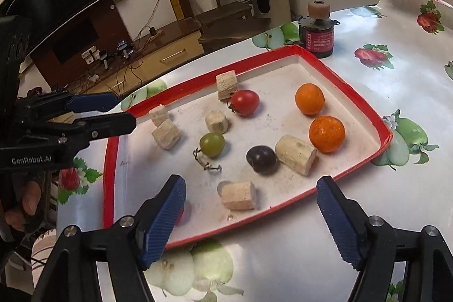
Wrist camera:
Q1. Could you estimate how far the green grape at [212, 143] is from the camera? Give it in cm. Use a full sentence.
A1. The green grape at [212, 143] lies at roughly 21.9 cm from the camera.

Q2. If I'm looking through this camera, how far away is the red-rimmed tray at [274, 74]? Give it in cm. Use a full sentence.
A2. The distance from the camera to the red-rimmed tray at [274, 74] is 31.0 cm.

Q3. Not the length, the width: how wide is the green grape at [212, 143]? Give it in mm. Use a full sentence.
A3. The green grape at [212, 143] is roughly 26 mm across.

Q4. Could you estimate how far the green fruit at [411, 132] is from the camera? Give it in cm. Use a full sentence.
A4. The estimated depth of the green fruit at [411, 132] from the camera is 20.2 cm.

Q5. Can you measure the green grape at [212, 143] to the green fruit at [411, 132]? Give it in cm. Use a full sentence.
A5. The straight-line distance between the green grape at [212, 143] and the green fruit at [411, 132] is 23.2 cm.

